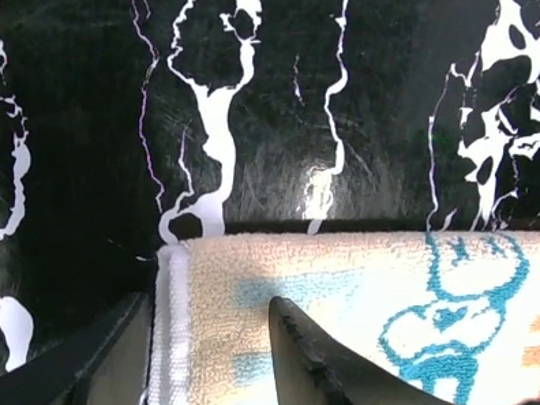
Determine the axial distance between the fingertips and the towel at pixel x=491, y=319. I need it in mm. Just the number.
20
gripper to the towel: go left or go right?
right
